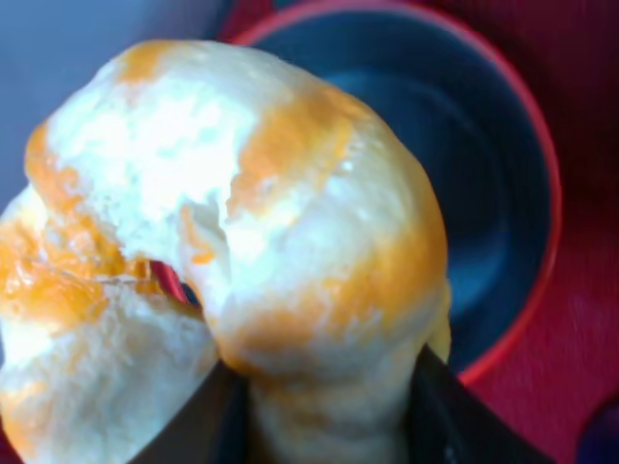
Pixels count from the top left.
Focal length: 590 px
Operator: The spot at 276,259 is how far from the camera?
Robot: 90 millimeters
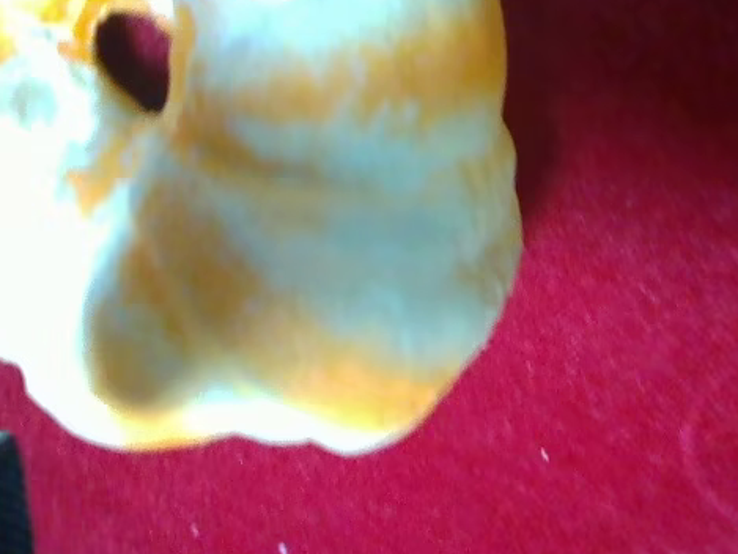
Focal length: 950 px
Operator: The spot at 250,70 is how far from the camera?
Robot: 138 millimeters
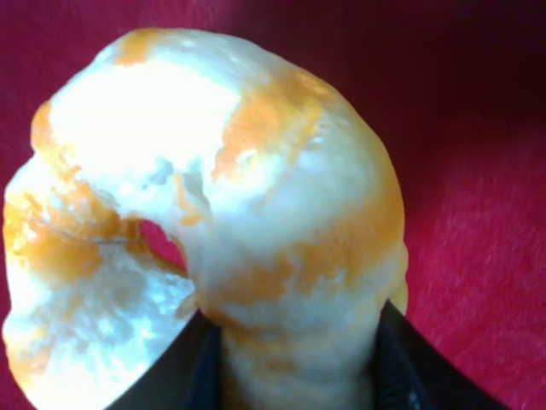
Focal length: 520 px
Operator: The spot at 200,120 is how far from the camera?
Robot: 95 millimeters
